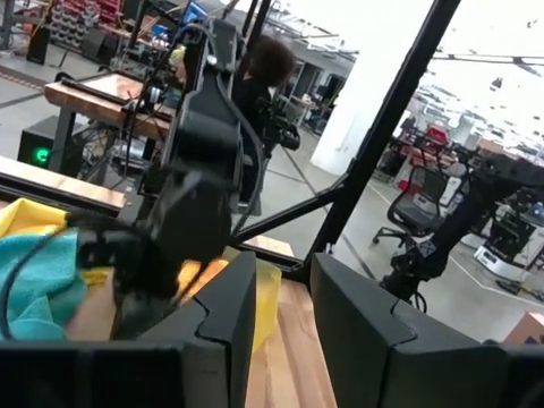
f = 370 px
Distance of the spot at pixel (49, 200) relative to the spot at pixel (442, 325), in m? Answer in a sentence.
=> In the real scene, the spot at pixel (442, 325) and the spot at pixel (49, 200) are separated by 0.791 m, point to point.
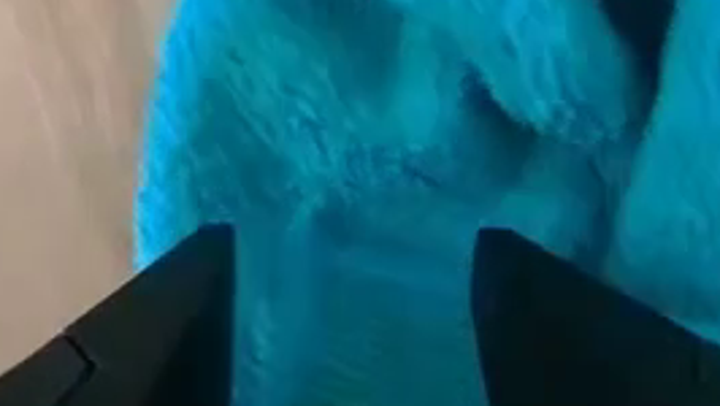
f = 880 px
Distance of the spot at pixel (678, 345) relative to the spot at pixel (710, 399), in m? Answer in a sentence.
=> In the real scene, the spot at pixel (710, 399) and the spot at pixel (678, 345) are separated by 0.009 m, point to point.
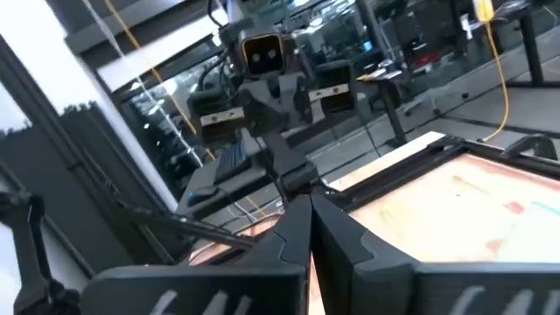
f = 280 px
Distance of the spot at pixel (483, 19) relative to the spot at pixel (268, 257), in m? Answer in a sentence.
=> In the real scene, the spot at pixel (268, 257) and the spot at pixel (483, 19) are separated by 2.896 m, point to point.
